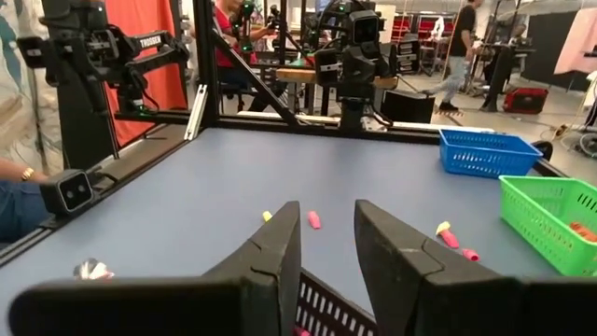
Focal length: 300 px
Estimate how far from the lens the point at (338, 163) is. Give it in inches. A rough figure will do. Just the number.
23

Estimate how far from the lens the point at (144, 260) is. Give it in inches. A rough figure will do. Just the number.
12

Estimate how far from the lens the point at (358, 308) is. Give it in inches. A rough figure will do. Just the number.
9

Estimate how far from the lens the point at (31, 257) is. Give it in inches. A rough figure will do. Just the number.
13

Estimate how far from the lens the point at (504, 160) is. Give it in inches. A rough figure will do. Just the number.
21

